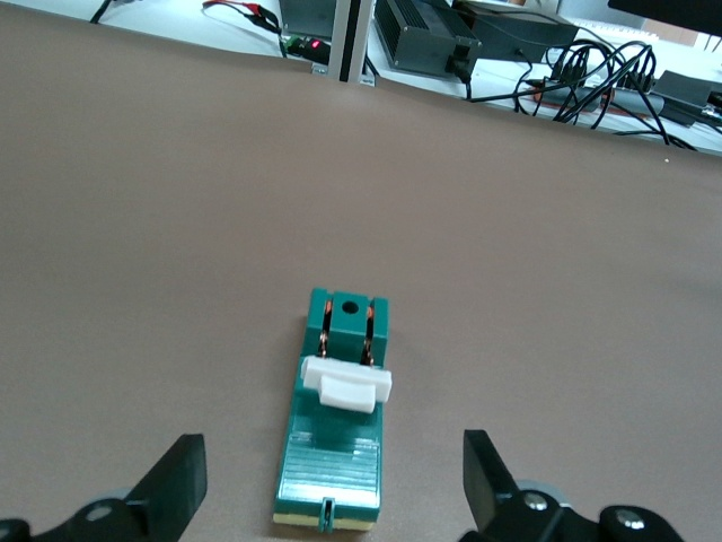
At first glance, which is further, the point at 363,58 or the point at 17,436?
the point at 363,58

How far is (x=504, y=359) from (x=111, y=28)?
56.7 cm

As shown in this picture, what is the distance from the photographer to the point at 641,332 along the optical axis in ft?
1.041

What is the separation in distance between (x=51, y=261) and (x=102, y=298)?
45 mm

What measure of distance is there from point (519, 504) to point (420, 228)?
0.872 ft

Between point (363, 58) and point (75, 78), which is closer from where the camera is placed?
point (75, 78)

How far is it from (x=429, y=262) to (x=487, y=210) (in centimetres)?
10.1

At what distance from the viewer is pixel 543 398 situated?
26.0 cm

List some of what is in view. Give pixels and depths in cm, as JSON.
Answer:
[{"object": "switch", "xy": [334, 426], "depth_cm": 18.9}]

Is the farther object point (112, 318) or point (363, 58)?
point (363, 58)

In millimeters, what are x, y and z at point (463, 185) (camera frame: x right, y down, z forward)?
(93, -85, 412)

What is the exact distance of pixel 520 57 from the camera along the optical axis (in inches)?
28.99

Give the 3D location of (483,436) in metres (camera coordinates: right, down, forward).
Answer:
(0.039, 0.052, 0.141)

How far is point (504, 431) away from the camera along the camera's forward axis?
24.0cm

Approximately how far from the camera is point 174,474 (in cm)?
12.4

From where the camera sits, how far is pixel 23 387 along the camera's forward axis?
0.207 meters

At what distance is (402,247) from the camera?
0.333m

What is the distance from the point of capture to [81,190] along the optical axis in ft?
1.015
